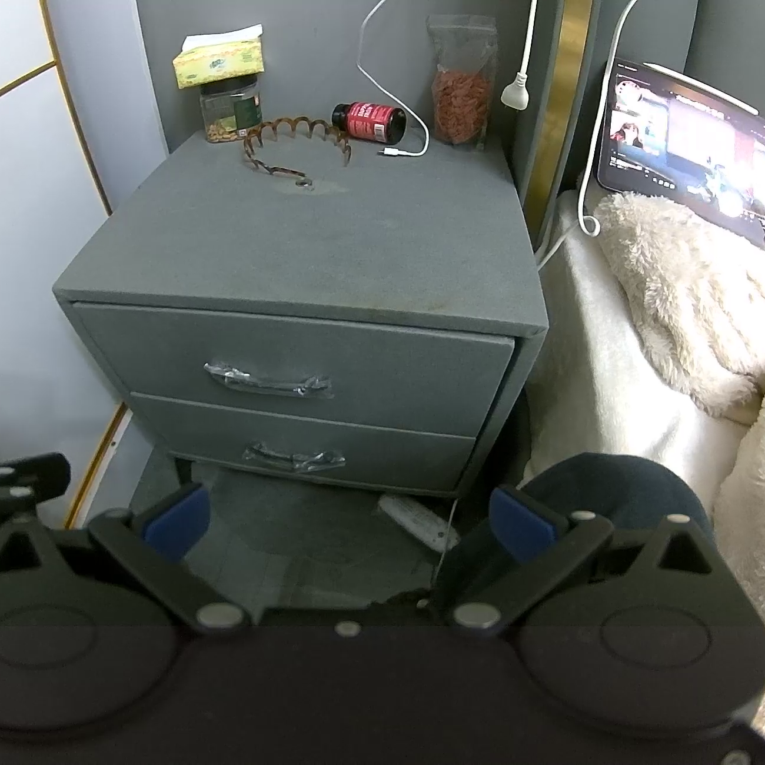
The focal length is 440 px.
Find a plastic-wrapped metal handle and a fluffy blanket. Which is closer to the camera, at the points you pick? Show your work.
Plastic-wrapped metal handle: at (226, 375), depth ≈ 42.4 cm
Fluffy blanket: at (720, 309), depth ≈ 27.1 cm
Comparison: 27.1 < 42.4
Closer to the camera: fluffy blanket
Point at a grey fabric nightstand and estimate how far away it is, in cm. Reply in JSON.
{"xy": [386, 288], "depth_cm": 35.0}
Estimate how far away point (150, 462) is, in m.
0.783
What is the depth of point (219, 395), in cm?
48.1
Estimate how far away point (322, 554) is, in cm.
68.6
